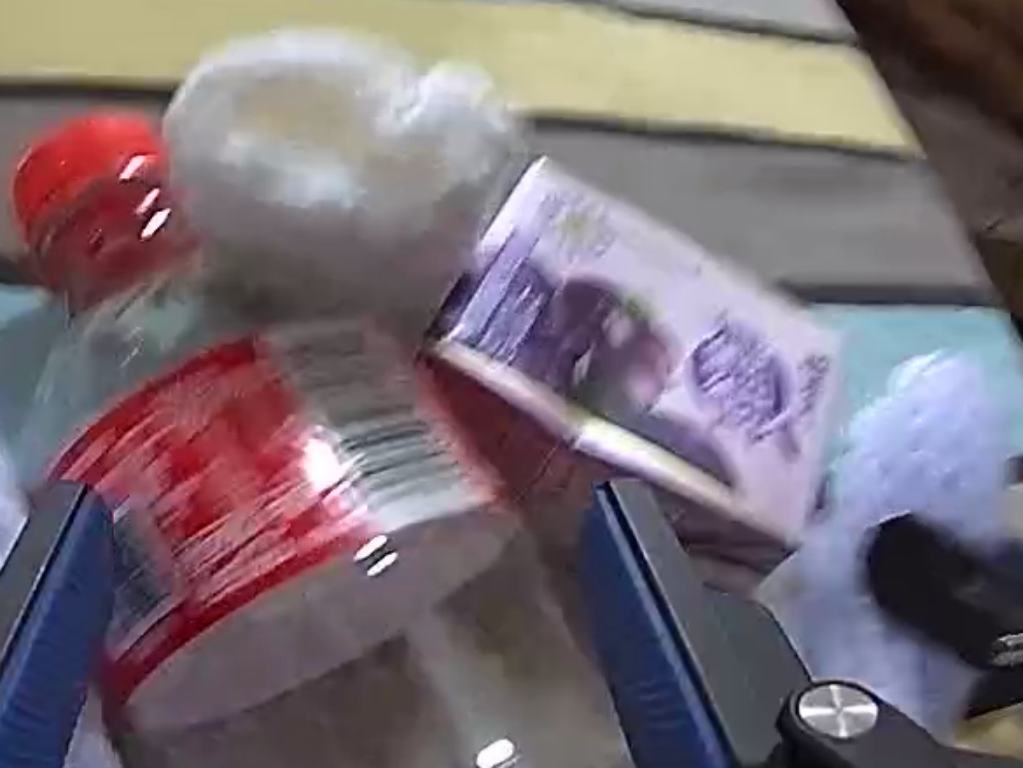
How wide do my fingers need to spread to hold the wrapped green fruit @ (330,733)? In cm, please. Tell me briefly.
There isn't a wrapped green fruit in this view.
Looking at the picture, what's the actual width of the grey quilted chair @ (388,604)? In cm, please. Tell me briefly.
The camera can't see the grey quilted chair from here.
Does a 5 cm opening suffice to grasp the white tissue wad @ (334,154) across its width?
yep
